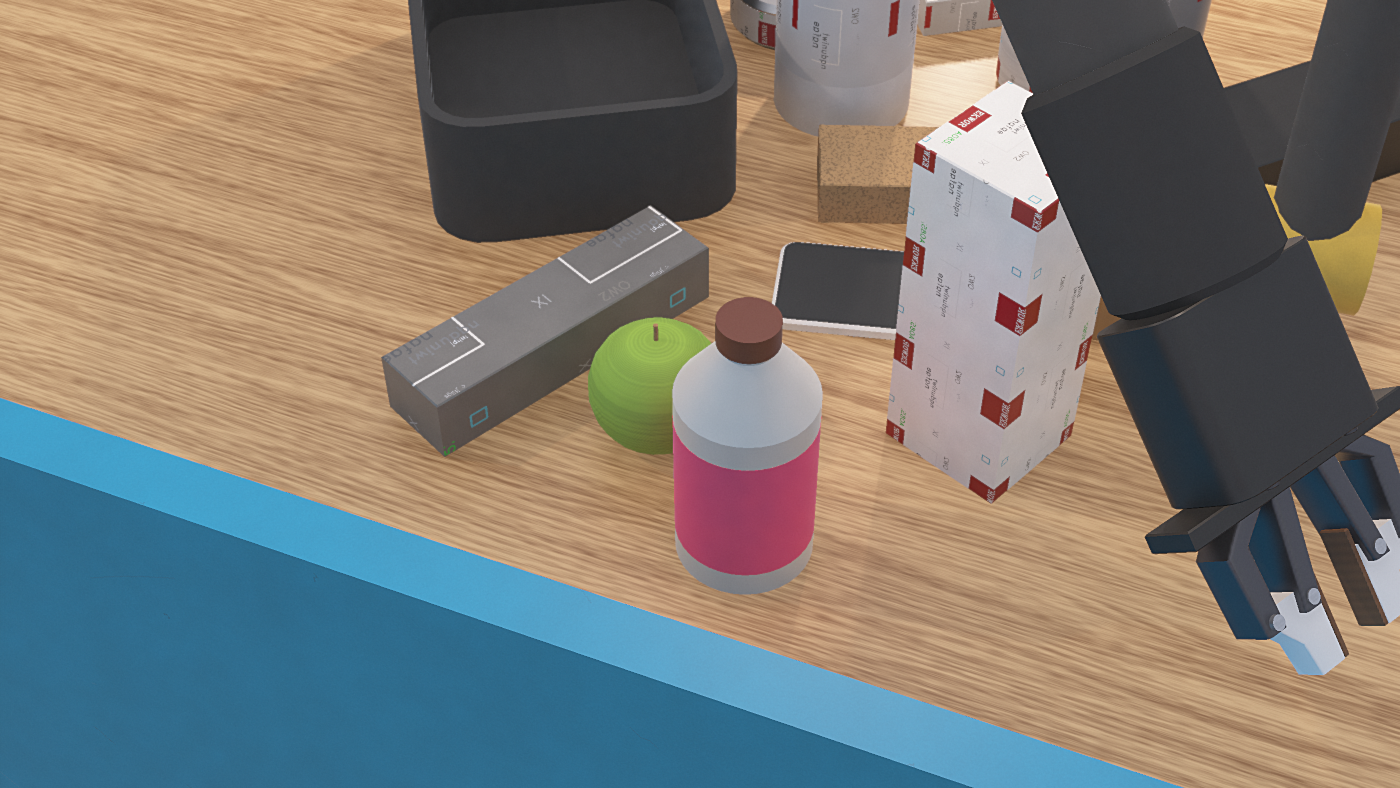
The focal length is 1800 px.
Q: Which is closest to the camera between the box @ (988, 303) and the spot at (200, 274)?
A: the box @ (988, 303)
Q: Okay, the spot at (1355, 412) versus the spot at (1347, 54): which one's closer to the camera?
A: the spot at (1355, 412)
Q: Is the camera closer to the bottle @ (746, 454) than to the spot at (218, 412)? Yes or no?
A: yes
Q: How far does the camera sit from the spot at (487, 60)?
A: 46.9 inches
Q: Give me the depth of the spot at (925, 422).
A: 36.4 inches
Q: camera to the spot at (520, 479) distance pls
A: 36.7 inches
